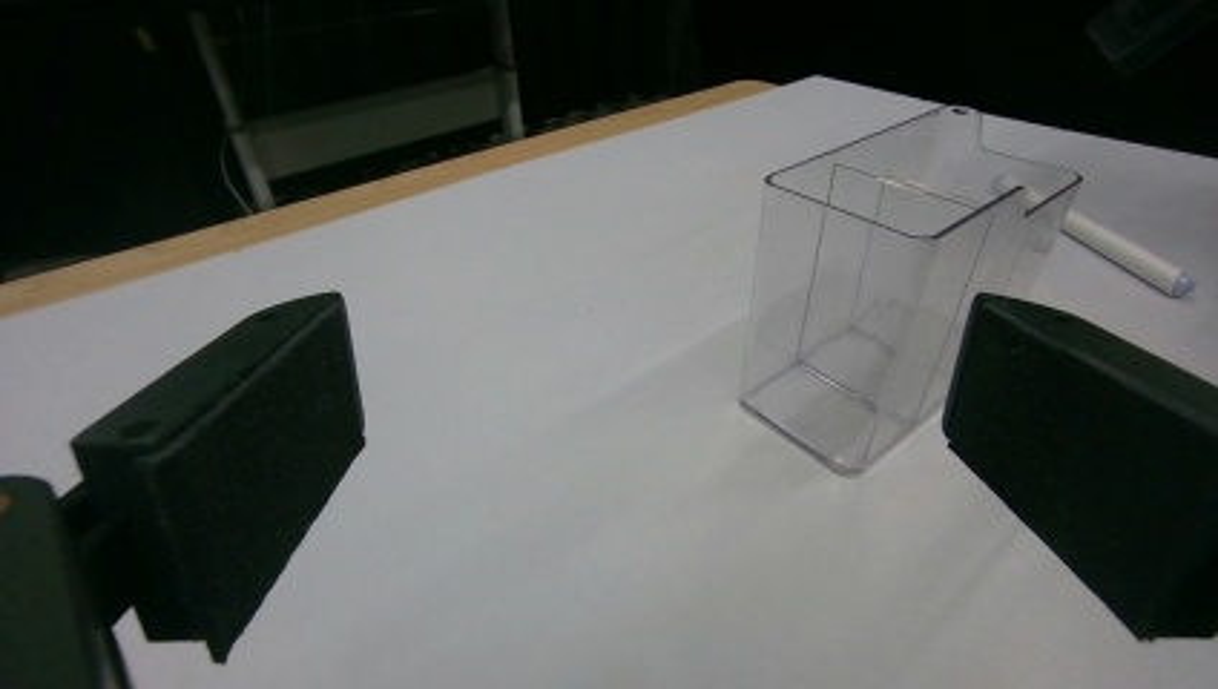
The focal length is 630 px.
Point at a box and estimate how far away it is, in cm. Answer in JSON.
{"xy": [897, 282], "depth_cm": 18.8}
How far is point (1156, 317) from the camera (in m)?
0.312
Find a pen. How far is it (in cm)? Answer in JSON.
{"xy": [1113, 248], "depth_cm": 35.2}
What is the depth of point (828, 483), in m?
0.237
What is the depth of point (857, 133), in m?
0.547
